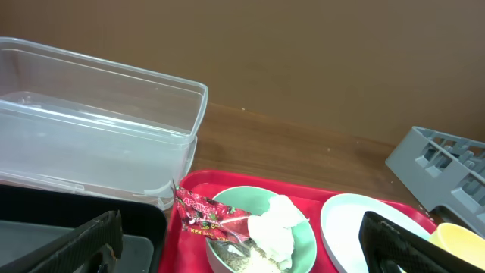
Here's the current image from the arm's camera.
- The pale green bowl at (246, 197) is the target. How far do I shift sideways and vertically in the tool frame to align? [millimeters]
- right by 5mm / down by 126mm
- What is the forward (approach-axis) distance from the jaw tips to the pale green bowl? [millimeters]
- 167mm
